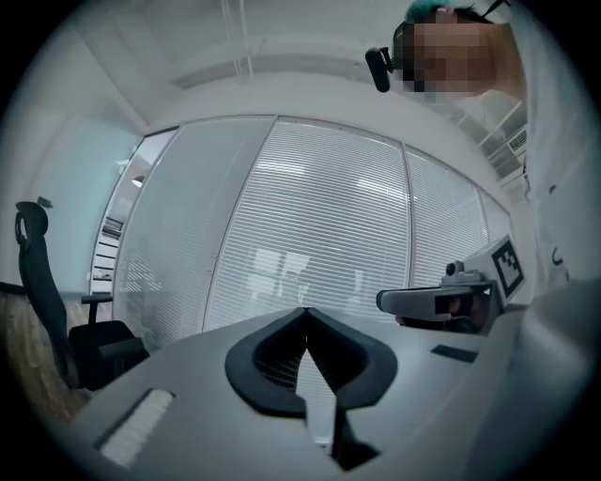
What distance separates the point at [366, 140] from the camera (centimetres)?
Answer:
I'd estimate 96.7 centimetres.
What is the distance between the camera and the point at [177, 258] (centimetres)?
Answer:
Roughly 73.9 centimetres.
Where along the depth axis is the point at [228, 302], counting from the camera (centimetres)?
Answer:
69.3 centimetres or so.
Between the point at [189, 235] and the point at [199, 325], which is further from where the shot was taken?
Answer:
Farther: the point at [189, 235]
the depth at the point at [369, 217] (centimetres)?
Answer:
The depth is 80.7 centimetres.
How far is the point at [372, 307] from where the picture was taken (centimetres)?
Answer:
Maybe 68.5 centimetres.
